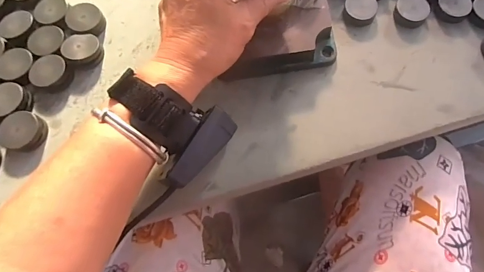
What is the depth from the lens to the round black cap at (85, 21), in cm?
34.3
